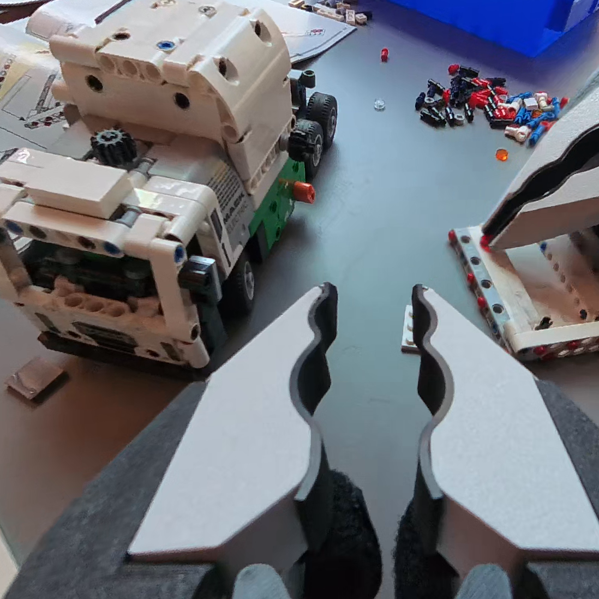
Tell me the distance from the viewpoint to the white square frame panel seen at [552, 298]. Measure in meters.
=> 0.205 m
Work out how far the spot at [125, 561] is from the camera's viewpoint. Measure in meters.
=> 0.064 m
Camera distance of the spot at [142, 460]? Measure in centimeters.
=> 8.1 cm
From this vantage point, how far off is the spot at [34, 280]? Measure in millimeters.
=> 186 mm
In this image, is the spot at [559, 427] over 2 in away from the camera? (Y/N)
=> Y
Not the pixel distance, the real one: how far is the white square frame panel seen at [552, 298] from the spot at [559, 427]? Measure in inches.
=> 6.1 in
